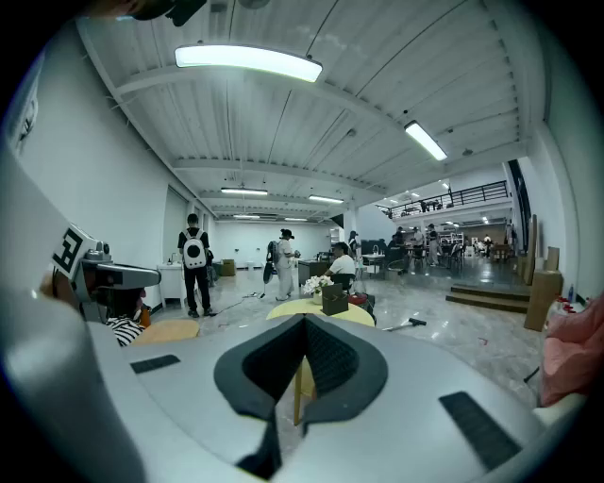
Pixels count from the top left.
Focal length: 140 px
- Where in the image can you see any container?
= (333, 300)
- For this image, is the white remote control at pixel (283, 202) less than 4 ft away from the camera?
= no white remote control visible
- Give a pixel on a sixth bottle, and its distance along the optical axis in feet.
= no sixth bottle visible
